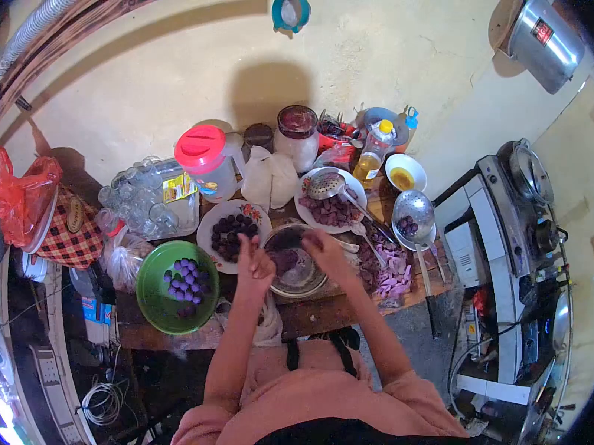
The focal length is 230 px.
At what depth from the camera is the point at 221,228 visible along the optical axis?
0.62 m

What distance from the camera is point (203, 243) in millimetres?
587

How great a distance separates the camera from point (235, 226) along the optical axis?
0.62 meters

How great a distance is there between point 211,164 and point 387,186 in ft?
1.81

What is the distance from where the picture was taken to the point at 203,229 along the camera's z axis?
1.982ft

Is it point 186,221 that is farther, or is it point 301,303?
point 186,221

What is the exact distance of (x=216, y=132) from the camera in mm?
478

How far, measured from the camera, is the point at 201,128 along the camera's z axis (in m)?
0.49

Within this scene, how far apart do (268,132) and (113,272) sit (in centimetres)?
60.5

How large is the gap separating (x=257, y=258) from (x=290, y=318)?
22.9 centimetres

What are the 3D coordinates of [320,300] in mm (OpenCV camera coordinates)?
(63, 203, 569)

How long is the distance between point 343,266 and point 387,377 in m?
0.24

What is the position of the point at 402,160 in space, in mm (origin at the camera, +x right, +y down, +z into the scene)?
(361, -208, 700)

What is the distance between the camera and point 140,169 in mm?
610

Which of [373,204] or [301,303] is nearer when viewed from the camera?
[301,303]

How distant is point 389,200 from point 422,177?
0.14 meters

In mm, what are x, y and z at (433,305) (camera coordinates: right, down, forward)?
(962, 572, 1313)

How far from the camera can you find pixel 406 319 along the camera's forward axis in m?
1.24

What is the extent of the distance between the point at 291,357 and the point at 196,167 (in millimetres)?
473

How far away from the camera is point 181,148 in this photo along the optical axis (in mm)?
468
